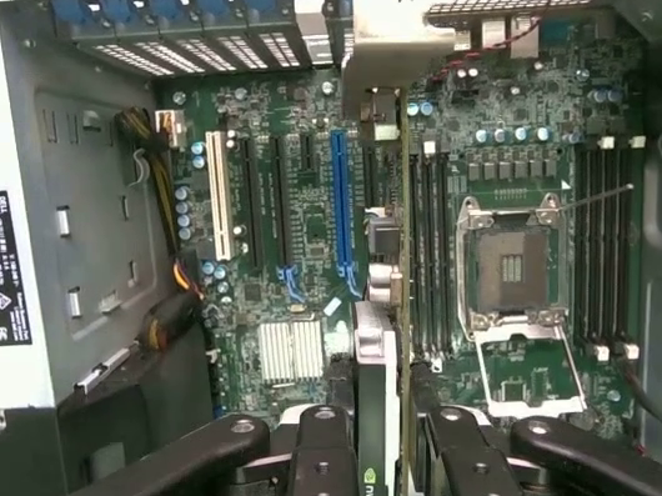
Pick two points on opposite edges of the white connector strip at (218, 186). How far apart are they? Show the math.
Actual span ≈ 8.5 cm
Edges: (214, 131), (225, 260)
Apparent span = √((225 - 214)² + (260 - 131)²) = 129 px
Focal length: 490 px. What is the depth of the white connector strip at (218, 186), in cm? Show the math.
Depth = focal length × actual span / apparent span = 490 × 8.5 / 129 = 32.3 cm
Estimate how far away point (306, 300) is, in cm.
34.7
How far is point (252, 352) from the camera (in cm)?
35.2
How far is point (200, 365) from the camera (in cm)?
33.2
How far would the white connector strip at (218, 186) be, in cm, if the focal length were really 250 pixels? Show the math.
Depth = focal length × actual span / apparent span = 250 × 8.5 / 129 = 16.5 cm
